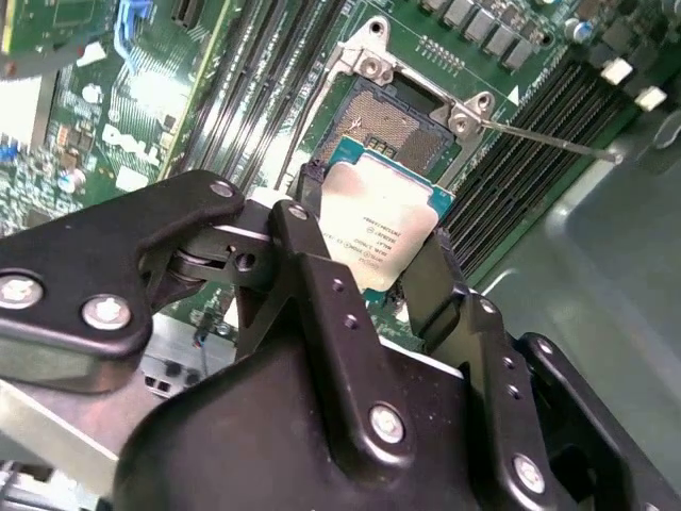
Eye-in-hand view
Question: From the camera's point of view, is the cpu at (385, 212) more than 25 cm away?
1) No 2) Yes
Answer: 1

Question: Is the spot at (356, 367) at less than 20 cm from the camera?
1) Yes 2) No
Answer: 1

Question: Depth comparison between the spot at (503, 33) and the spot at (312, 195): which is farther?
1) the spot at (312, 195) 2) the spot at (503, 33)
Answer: 2

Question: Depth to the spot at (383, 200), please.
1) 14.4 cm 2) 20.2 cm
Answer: 1

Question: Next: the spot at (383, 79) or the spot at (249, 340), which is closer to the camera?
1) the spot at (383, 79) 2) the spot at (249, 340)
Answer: 2

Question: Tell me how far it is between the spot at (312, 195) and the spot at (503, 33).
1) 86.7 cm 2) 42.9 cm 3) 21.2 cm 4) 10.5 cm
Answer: 4

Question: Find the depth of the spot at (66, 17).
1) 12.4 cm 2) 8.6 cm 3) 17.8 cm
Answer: 1

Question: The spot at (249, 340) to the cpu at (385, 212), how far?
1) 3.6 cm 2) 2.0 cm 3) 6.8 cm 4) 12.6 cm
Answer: 3

